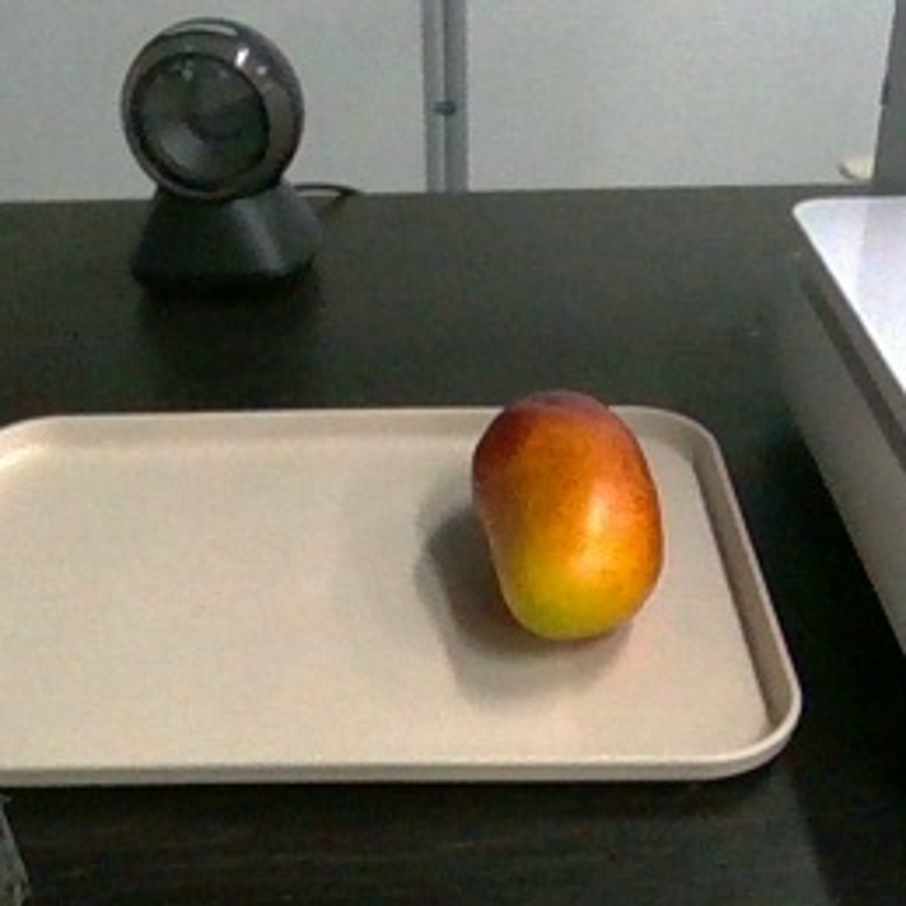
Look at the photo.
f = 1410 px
In this image, the depth of the round black scanner at (x=215, y=148) is roughly 0.715 m.
Width-wise, the dark red mango at (x=564, y=519) comes in at 0.058 m.
Of the beige tray at (x=180, y=599) and the black checkout counter at (x=355, y=862), the shallower in depth is the black checkout counter.
The 3D distance between the round black scanner at (x=215, y=148) and the dark red mango at (x=564, y=519) comes to 0.366 m.
